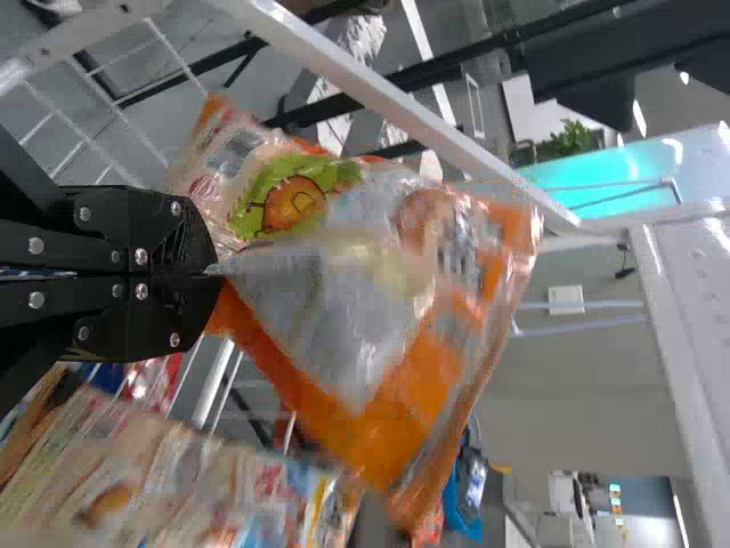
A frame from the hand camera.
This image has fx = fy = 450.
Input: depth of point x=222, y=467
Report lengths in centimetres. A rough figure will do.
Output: 25 centimetres
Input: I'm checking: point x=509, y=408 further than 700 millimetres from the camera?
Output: Yes
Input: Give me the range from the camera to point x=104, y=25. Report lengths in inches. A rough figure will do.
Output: 10 inches
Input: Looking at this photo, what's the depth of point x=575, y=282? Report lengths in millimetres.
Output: 1680 millimetres
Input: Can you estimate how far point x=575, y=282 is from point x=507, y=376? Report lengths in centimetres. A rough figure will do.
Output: 45 centimetres
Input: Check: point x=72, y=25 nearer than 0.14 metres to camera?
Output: No
